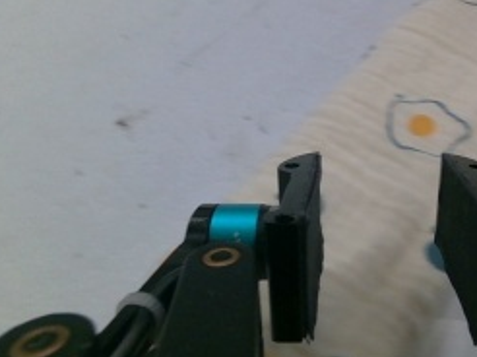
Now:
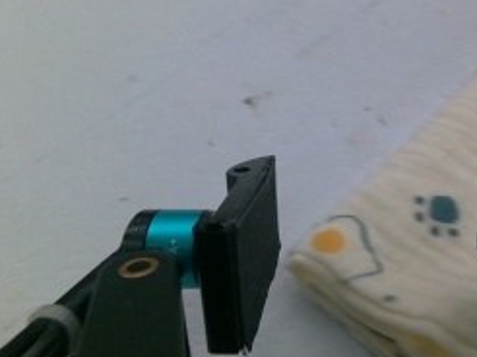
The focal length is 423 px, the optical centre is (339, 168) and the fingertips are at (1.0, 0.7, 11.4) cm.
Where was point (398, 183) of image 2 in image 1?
[266, 189]
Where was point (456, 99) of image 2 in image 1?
[327, 96]
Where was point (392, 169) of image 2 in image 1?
[264, 177]
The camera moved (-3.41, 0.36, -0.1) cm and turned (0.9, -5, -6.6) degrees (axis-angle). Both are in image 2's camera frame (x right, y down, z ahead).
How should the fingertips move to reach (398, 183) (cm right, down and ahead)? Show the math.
In image 1: (266, 189)
Lens distortion: small
With the camera's turn undone = (266, 189) rotated by (-0.9, 5, 6.6) degrees = (301, 189)
Shift in x = 301 − 398 = -97 px
Pixels from centre = 301 − 339 = -38 px
Depth = (focal length × move right − pixels from centre × move ahead) ÷ shift = (423 × (-3.41) − (-38) × (-0.1)) ÷ (-97) = (-1442.43 − 3.8) ÷ (-97) = -1446.23 ÷ (-97) = 14.9 cm
Right of the camera = (x − centre x) × depth ÷ focal length = (398 − 339) × 14.9 ÷ 423 = 2.1 cm
Down from the camera = (y − centre y) × depth ÷ focal length = (183 − 168) × 14.9 ÷ 423 = 0.5 cm
Offset = (right, down, depth) − fingertips = (2.1, 0.5, 14.9) − (1.0, 0.7, 11.4) = (1.1, -0.2, 3.5) cm
Between the fingers? no
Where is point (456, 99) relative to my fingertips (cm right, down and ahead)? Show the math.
In image 1: (327, 96)
Lens distortion: small
With the camera's turn undone = (327, 96) rotated by (-0.9, 5, 6.6) degrees = (372, 104)
Shift in x = 372 − 456 = -84 px
Pixels from centre = 372 − 339 = 33 px
Depth = (focal length × move right − pixels from centre × move ahead) ÷ shift = (423 × (-3.41) − 33 × (-0.1)) ÷ (-84) = (-1442.43 − (-3.3)) ÷ (-84) = -1439.13 ÷ (-84) = 17.1 cm
Right of the camera = (x − centre x) × depth ÷ focal length = (456 − 339) × 17.1 ÷ 423 = 4.7 cm
Down from the camera = (y − centre y) × depth ÷ focal length = (99 − 168) × 17.1 ÷ 423 = -2.8 cm
Offset = (right, down, depth) − fingertips = (4.7, -2.8, 17.1) − (1.0, 0.7, 11.4) = (3.7, -3.5, 5.7) cm
Between the fingers? no
